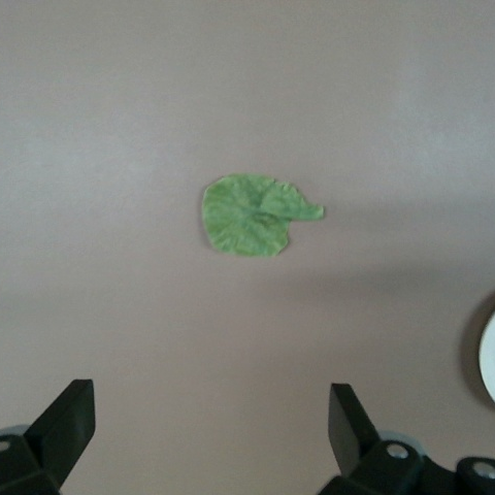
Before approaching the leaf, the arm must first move 3.1 cm to the right and 7.8 cm up.
